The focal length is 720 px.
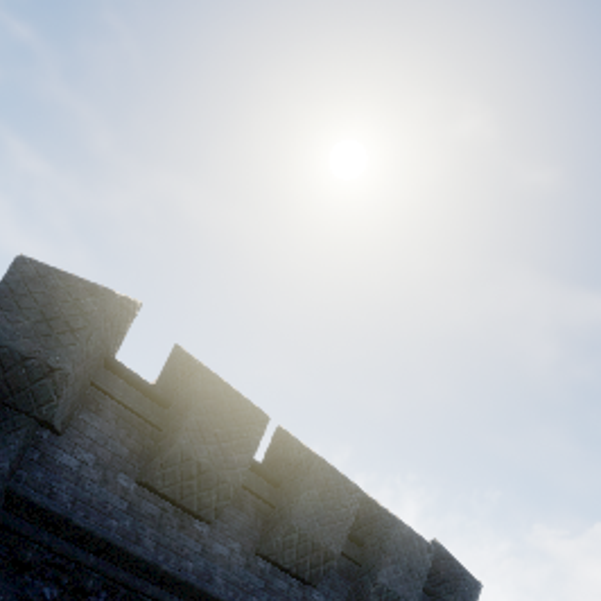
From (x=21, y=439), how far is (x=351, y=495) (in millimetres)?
5758

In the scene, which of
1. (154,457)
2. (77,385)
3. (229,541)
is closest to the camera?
(77,385)

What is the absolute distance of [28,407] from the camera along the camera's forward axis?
826 centimetres

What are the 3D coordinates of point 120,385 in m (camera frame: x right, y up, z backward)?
(-2.43, -1.19, -9.45)

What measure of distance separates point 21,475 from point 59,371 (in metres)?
1.38

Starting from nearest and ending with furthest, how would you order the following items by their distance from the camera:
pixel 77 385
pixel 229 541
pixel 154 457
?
pixel 77 385, pixel 154 457, pixel 229 541

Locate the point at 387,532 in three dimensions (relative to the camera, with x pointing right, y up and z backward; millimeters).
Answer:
(1538, -4228, -12683)

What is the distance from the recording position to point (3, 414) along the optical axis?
327 inches

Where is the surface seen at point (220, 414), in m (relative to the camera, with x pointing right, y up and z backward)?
(-1.15, -1.66, -9.95)

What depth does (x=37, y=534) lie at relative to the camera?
8387mm

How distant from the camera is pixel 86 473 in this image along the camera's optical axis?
29.3 ft

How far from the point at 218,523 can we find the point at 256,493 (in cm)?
81

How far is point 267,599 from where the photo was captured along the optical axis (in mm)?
10956

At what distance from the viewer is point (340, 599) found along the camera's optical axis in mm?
12173

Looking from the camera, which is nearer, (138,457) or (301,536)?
(138,457)

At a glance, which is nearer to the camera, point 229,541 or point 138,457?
point 138,457

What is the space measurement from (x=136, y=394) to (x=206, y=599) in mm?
3322

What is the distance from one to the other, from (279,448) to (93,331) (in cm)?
453

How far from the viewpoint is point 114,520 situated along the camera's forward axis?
9.13 m

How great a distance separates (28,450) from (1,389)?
811 millimetres

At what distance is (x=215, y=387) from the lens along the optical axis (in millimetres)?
9938

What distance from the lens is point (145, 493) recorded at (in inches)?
375
